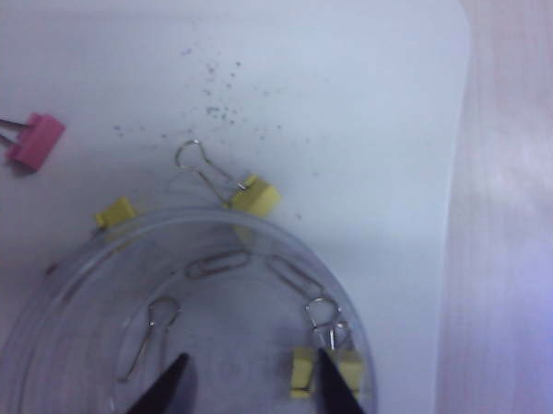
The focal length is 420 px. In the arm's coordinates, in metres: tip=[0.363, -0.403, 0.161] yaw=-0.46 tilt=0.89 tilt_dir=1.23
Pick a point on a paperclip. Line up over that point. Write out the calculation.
Paperclip: at (217, 264)
Where the gripper would land: (295, 363)
Offset right in the picture ≈ -0.036 m
Offset up in the picture ≈ 0.038 m
Picture right, in the arm's axes = (cos(yaw), sin(yaw)) = (cos(-0.46), sin(-0.46)) = (0.896, -0.444)
Picture up, in the arm's axes = (-sin(yaw), cos(yaw)) = (0.444, 0.896)
Move = offset right · picture right + offset up · picture up = -0.036 · (0.896, -0.444) + 0.038 · (0.444, 0.896) = (-0.015, 0.050) m
Target = tip + move = (0.363, -0.403) + (-0.015, 0.050) = (0.348, -0.353) m
Length of the move = √((-0.015)² + 0.050²) = 0.052 m
Lined up already (within 0.02 m)? 0.052 ≥ 0.02, so no
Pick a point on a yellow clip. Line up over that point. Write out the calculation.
Yellow clip: at (120, 211)
Where the gripper would land: (295, 363)
Offset right in the picture ≈ -0.077 m
Offset up in the picture ≈ 0.059 m
Picture right, in the arm's axes = (cos(yaw), sin(yaw)) = (cos(-0.46), sin(-0.46)) = (0.896, -0.444)
Picture up, in the arm's axes = (-sin(yaw), cos(yaw)) = (0.444, 0.896)
Move = offset right · picture right + offset up · picture up = -0.077 · (0.896, -0.444) + 0.059 · (0.444, 0.896) = (-0.043, 0.087) m
Target = tip + move = (0.363, -0.403) + (-0.043, 0.087) = (0.320, -0.316) m
Length of the move = √((-0.043)² + 0.087²) = 0.097 m
Lined up already (within 0.02 m)? 0.097 ≥ 0.02, so no
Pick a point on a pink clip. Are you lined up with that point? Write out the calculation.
Pink clip: at (36, 140)
Where the gripper would land: (295, 363)
Offset right in the picture ≈ -0.124 m
Offset up in the picture ≈ 0.094 m
Picture right, in the arm's axes = (cos(yaw), sin(yaw)) = (cos(-0.46), sin(-0.46)) = (0.896, -0.444)
Picture up, in the arm's axes = (-sin(yaw), cos(yaw)) = (0.444, 0.896)
Move = offset right · picture right + offset up · picture up = -0.124 · (0.896, -0.444) + 0.094 · (0.444, 0.896) = (-0.069, 0.139) m
Target = tip + move = (0.363, -0.403) + (-0.069, 0.139) = (0.294, -0.264) m
Length of the move = √((-0.069)² + 0.139²) = 0.155 m
Lined up (within 0.02 m)? 0.155 ≥ 0.02, so no
